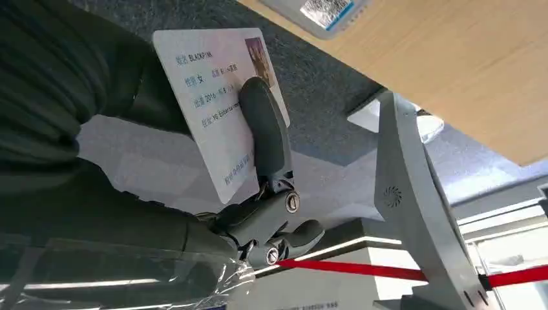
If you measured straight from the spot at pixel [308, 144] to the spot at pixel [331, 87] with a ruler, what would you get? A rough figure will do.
About 0.5 m.

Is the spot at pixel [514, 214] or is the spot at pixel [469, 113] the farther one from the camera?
The spot at pixel [514, 214].

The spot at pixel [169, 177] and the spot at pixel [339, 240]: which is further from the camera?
The spot at pixel [339, 240].

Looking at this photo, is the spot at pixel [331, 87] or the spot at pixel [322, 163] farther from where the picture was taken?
The spot at pixel [322, 163].

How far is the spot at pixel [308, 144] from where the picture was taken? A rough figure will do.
About 1.7 m.

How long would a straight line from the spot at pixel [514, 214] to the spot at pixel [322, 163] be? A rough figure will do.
About 2.4 m.

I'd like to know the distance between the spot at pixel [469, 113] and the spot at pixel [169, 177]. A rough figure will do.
About 1.8 m.

